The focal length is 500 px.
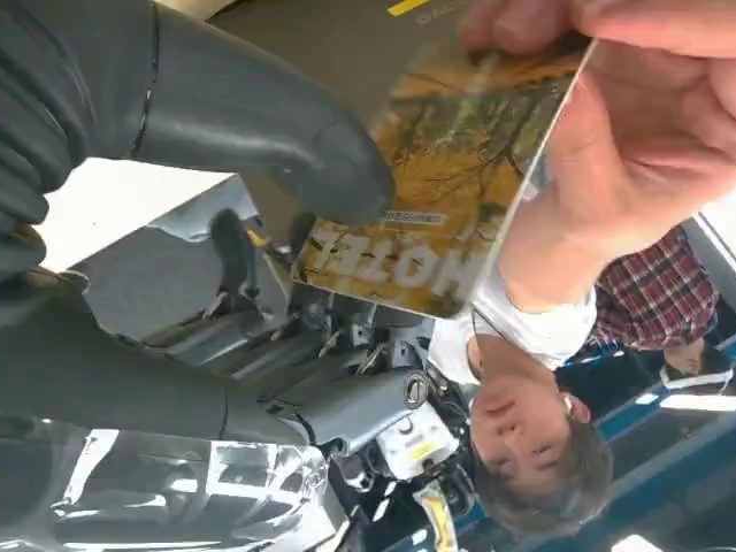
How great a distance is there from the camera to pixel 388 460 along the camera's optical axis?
1.924m

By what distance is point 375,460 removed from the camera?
202.4cm

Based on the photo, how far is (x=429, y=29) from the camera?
318 millimetres

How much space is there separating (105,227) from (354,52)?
0.382 meters

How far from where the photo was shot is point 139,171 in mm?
507

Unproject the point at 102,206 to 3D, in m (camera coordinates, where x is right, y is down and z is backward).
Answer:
(-0.276, -0.072, -0.527)

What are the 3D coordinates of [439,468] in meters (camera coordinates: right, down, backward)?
(0.294, 0.785, -2.004)

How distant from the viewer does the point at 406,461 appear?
6.327ft

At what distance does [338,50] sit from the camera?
12.94 inches

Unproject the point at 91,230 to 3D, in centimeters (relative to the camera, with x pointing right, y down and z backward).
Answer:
(-30.4, -5.0, -55.5)

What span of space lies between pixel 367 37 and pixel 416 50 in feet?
0.131

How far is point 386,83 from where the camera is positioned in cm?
29.8

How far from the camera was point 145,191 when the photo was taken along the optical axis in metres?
0.541

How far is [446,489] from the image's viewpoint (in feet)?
6.546
